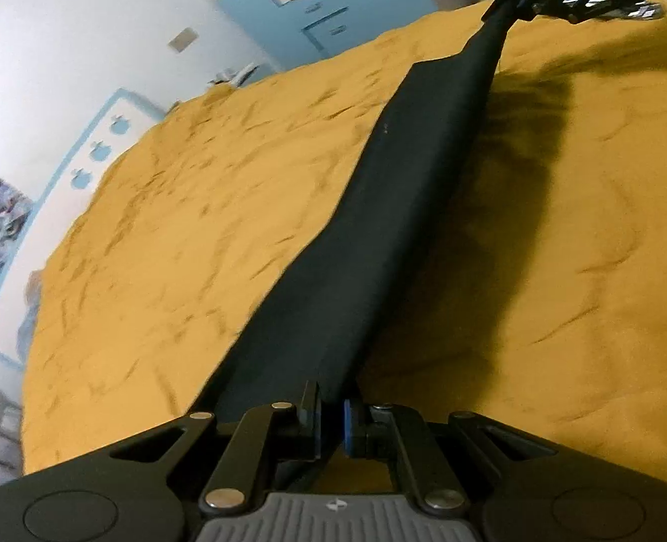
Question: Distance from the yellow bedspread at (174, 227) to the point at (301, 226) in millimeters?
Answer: Around 452 millimetres.

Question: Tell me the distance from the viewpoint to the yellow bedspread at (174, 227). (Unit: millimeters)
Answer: Around 738 millimetres.

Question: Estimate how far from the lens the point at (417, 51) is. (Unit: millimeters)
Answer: Around 448 millimetres.

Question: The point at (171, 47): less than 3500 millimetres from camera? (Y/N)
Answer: Y.

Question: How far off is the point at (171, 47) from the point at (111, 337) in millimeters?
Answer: Around 1754 millimetres.

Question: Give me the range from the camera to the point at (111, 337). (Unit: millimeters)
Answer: Around 692 millimetres.

